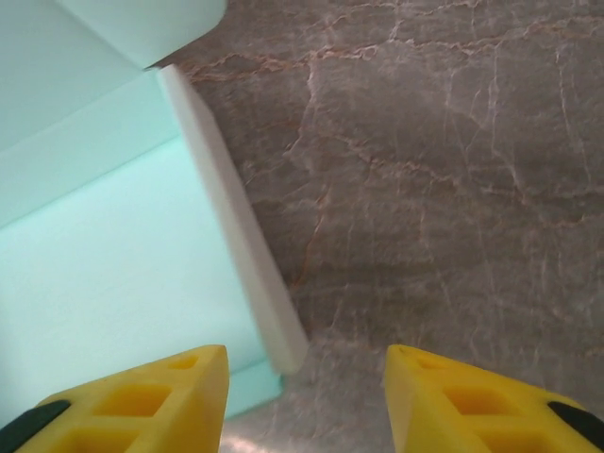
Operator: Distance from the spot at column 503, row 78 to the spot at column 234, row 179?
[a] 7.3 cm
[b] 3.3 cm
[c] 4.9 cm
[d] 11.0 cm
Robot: d
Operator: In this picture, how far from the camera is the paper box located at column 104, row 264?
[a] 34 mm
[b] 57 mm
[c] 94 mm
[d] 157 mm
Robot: d
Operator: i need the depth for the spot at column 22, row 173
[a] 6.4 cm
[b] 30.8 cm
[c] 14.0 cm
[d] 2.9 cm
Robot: c
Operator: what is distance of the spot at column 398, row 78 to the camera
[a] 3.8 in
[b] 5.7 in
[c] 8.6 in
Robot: b
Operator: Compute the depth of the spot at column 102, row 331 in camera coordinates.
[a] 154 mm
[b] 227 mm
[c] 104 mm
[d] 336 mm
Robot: a
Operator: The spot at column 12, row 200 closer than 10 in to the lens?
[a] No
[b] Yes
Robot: b
